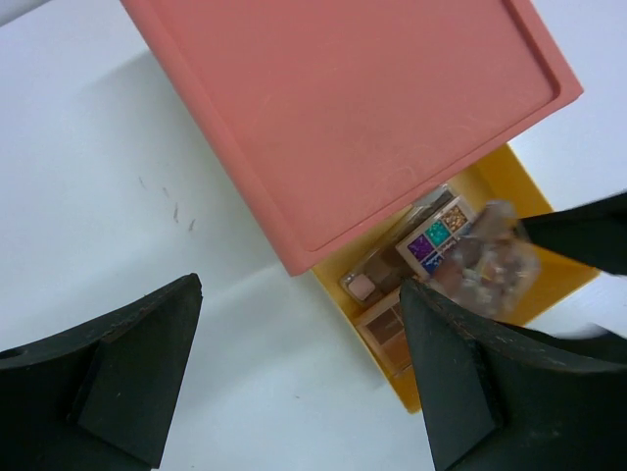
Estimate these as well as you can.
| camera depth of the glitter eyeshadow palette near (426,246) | 0.335 m |
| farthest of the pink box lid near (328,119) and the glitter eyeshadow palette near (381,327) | the glitter eyeshadow palette |
